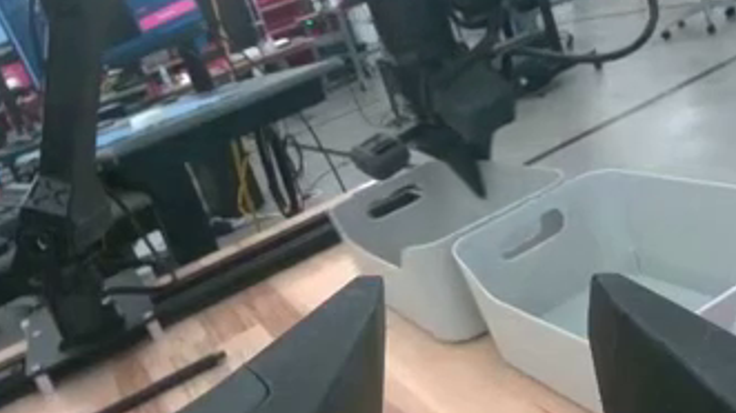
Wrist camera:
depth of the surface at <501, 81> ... 55.5 cm.
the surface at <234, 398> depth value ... 7.0 cm.
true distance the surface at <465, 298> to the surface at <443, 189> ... 19.8 cm.
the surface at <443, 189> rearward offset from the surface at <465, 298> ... 18.1 cm.
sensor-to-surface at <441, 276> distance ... 49.8 cm.
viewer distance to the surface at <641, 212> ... 47.8 cm.
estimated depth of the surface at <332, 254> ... 78.8 cm.
